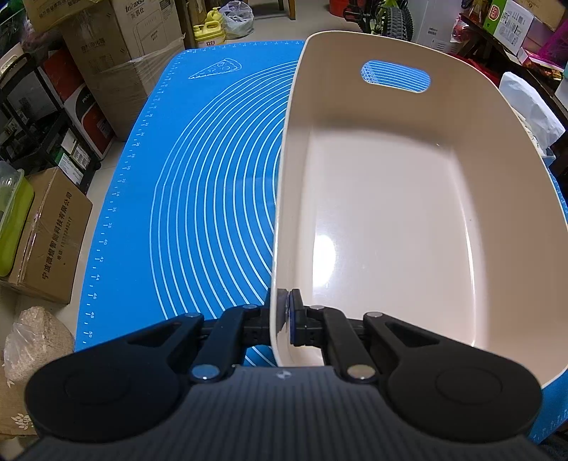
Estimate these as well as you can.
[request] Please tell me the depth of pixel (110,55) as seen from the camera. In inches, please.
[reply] ~22.2 inches
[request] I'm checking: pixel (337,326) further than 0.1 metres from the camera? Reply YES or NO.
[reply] NO
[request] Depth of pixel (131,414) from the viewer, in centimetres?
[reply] ~3.8 centimetres
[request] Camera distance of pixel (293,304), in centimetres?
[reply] ~11.3 centimetres
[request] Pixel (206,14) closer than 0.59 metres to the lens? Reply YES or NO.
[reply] NO
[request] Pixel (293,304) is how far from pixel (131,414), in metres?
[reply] ~0.083 metres
